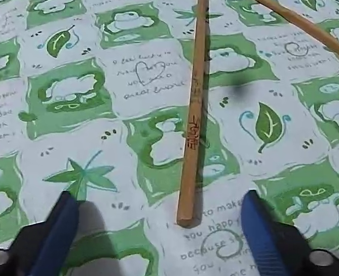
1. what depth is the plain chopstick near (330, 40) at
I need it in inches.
Somewhere near 7.1 inches.
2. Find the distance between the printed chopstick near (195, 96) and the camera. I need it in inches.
The depth is 6.0 inches.
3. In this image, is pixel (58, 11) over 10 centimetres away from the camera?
Yep
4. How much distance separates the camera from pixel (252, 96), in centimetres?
Approximately 15.8 centimetres.
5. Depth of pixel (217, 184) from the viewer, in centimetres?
Looks like 13.1 centimetres.
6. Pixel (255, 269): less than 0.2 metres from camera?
Yep
